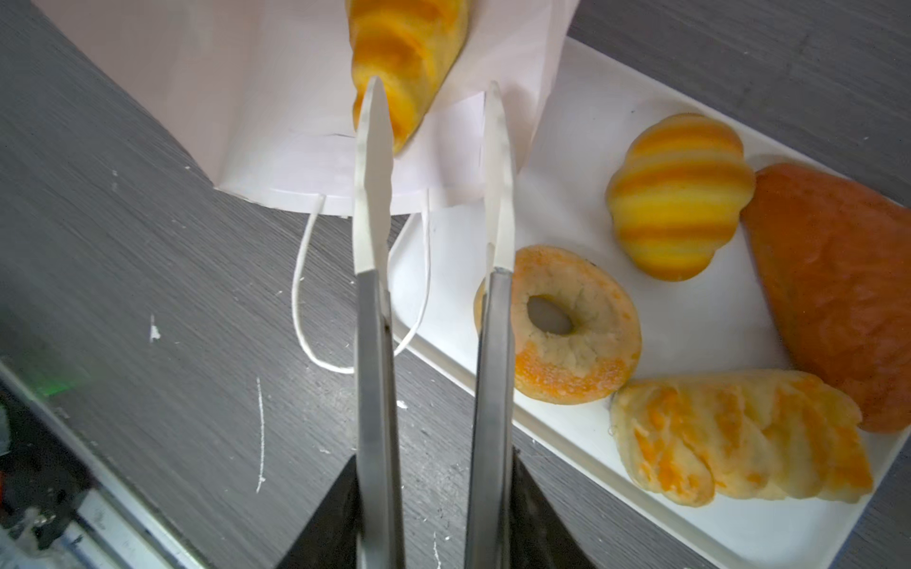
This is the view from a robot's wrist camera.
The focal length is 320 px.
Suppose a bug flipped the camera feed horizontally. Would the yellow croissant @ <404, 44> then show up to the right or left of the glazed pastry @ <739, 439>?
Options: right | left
right
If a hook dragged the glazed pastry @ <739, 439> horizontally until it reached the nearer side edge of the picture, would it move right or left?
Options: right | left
right
